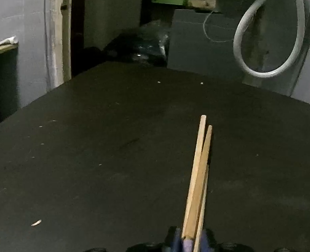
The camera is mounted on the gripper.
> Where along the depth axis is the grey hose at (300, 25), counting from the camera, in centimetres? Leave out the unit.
51.8
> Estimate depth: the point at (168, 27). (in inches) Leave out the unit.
70.2
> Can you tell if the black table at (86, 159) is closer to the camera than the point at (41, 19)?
Yes
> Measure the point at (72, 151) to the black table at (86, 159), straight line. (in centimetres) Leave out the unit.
2.3
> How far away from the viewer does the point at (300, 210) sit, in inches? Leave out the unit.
7.5
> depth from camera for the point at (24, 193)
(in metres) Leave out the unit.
0.197
